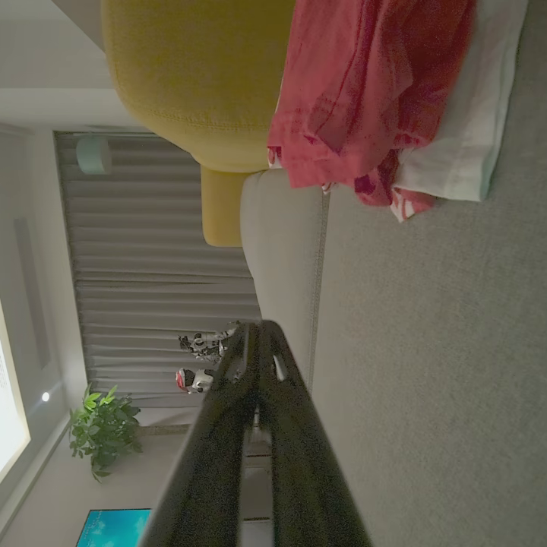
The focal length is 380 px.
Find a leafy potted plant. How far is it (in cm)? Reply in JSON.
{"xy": [103, 428], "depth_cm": 343.7}
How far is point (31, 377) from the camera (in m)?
3.537
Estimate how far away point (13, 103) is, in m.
2.040
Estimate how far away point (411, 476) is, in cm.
23.0
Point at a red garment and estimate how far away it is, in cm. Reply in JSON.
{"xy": [377, 50], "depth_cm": 14.3}
